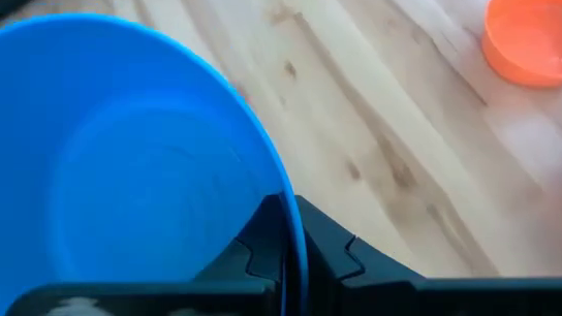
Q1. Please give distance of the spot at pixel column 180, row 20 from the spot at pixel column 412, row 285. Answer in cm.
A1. 49.6 cm

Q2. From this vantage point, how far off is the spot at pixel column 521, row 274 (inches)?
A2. 12.2 in

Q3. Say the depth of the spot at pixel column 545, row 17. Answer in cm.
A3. 35.9 cm

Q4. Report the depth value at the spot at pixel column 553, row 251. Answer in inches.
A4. 12.2 in

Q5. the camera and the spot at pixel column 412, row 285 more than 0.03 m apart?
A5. Yes

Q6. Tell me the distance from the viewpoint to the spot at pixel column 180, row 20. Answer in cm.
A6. 46.2 cm

